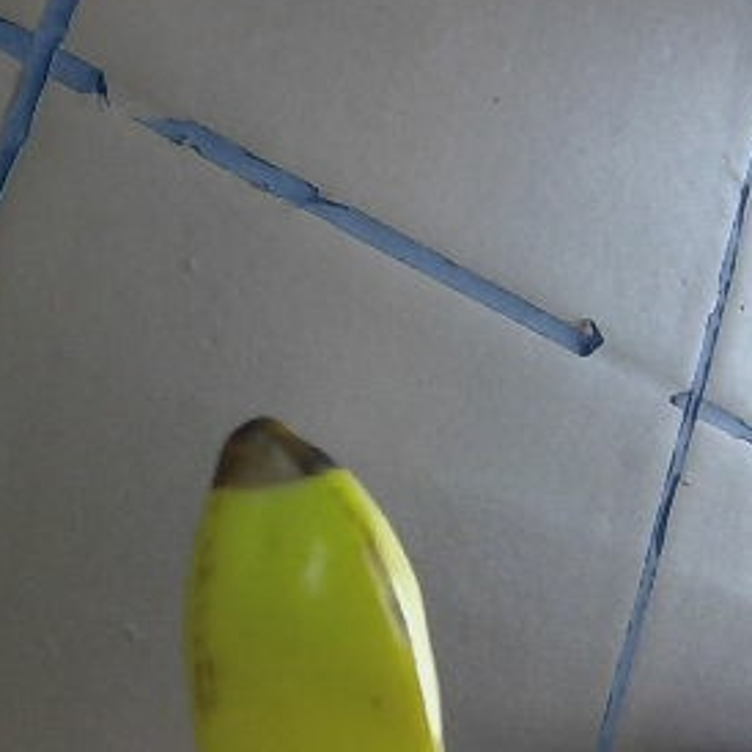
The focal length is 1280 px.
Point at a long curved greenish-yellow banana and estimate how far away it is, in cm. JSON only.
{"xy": [314, 679], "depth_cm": 14.8}
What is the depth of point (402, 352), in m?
0.501
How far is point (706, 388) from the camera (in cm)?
63.2
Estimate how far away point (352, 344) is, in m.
0.484
